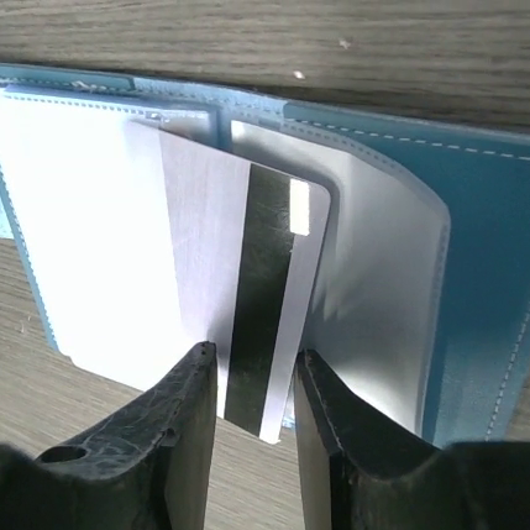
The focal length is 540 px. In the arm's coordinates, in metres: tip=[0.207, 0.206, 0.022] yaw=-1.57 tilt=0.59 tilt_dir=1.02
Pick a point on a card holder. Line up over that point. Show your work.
Card holder: pixel (510, 179)
Spot straight below the gripper: (254, 358)
Gap right in the image ≈ 0.053 m
Gap up in the image ≈ 0.061 m
Image right, in the arm's axes = (cos(yaw), sin(yaw)) = (cos(-1.57), sin(-1.57)) = (0.001, -1.000)
Image up, in the arm's axes = (-sin(yaw), cos(yaw)) = (1.000, 0.001)
Move = gap right × image right + gap up × image up = 0.053 × (0.001, -1.000) + 0.061 × (1.000, 0.001) = (0.061, -0.053) m
New position = tip + move = (0.207, 0.206) + (0.061, -0.053) = (0.268, 0.153) m
Distance to move = √(0.061² + (-0.053)²) = 0.081 m
Lined up before moving (within 0.02 m)? 0.081 ≥ 0.02, so no
